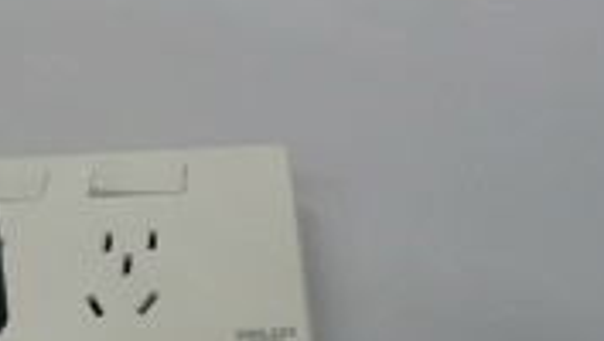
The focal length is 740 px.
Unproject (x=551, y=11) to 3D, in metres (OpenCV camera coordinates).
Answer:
(0.123, -0.079, 0.365)

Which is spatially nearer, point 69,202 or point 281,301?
point 281,301

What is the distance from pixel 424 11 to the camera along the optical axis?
1.202ft

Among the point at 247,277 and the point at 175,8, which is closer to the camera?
the point at 247,277

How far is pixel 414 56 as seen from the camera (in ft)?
1.097

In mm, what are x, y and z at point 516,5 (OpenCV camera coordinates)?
(108, -83, 372)

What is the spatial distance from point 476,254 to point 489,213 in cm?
2.1

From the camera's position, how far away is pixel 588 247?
0.242 meters

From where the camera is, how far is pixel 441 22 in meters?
0.358

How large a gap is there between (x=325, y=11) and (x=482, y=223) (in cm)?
15.8

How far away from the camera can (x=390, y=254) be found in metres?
0.241

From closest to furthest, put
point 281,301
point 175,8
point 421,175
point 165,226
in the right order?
point 281,301
point 165,226
point 421,175
point 175,8

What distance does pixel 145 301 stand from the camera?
0.641 ft

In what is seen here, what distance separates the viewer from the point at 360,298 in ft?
0.744

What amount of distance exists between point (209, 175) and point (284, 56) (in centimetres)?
11.6

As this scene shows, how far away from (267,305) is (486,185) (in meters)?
0.107

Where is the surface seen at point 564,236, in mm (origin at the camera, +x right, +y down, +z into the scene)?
(86, 22, 246)

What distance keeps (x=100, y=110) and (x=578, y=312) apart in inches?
7.66

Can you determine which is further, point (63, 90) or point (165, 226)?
point (63, 90)

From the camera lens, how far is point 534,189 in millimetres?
265

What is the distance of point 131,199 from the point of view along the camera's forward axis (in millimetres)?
226

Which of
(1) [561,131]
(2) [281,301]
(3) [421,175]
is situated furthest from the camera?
(1) [561,131]

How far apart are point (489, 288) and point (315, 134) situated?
0.094m
